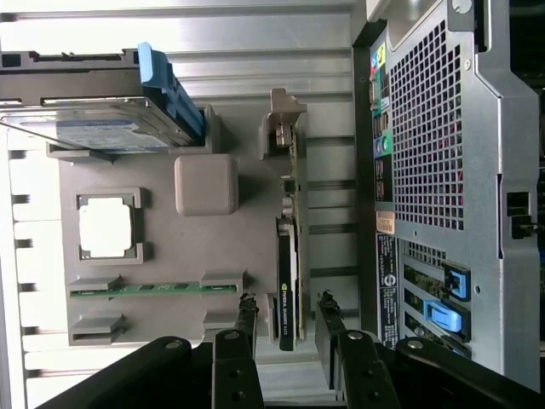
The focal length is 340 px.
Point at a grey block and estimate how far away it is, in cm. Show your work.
Location: (205, 178)
Edge pixels: (174, 184), (238, 184)
Size in pixels = 238 - 174 = 64 px
Actual size ≈ 3.0 cm
Depth = focal length · actual size / size in pixels = 340 · 3.0 / 64 = 15.9 cm
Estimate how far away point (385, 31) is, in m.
0.252
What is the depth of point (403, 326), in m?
0.287
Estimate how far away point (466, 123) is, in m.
0.159
